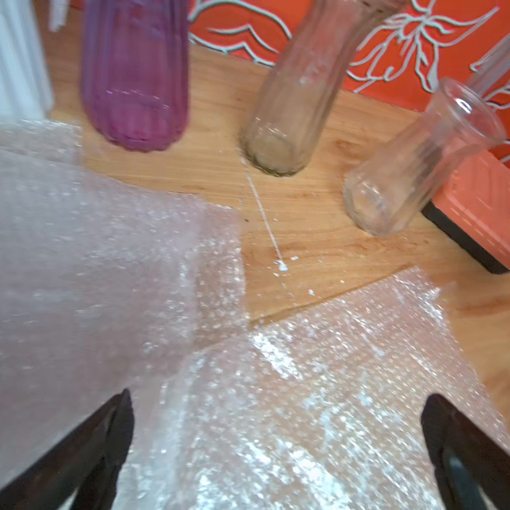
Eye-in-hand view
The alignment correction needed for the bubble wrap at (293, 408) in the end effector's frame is 0.5 inches to the right and 5.9 inches down.
